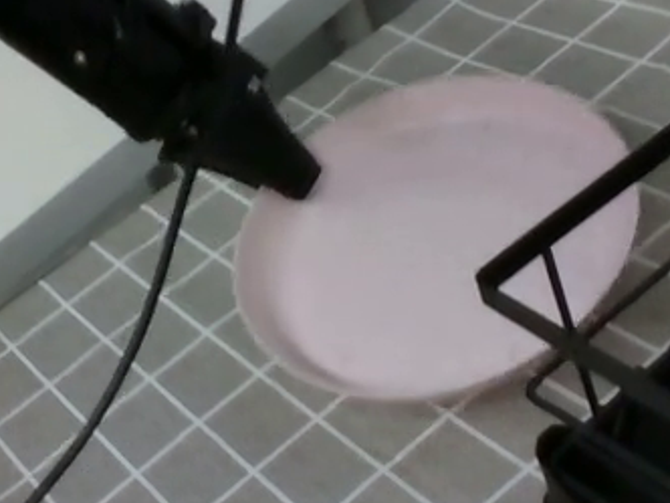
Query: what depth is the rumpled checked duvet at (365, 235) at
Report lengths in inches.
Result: No rumpled checked duvet in this image.
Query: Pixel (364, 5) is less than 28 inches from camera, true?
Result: No.
